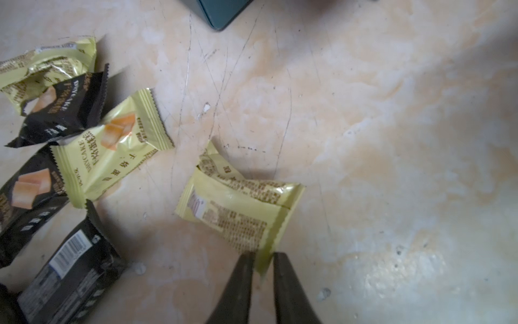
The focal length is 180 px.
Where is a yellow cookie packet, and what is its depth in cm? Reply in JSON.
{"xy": [112, 147], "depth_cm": 12.7}
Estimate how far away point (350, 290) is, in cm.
10.6
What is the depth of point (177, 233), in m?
0.128
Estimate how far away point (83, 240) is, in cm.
12.3
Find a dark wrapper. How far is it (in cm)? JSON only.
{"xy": [67, 110], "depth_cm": 13.0}
